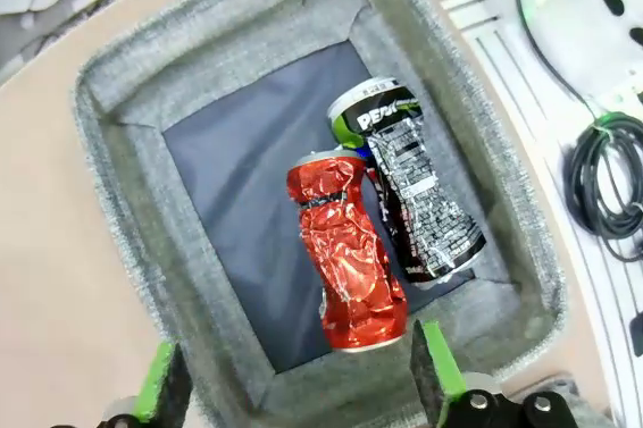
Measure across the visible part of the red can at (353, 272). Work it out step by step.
Real span ≈ 12.3 cm
Edges: (323, 153), (373, 347)
Span in pixels = √((373 − 323)² + (347 − 153)²) = 200 px
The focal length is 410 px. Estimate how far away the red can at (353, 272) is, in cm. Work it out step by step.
Distance from the camera = focal length × real span ÷ span in pixels = 410 × 12.3 ÷ 200 = 25.2 cm
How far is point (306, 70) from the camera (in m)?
0.292
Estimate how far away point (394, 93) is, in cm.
23.9
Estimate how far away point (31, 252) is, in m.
0.324
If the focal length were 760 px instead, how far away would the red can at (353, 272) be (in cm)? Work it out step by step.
Distance from the camera = focal length × real span ÷ span in pixels = 760 × 12.3 ÷ 200 = 46.7 cm
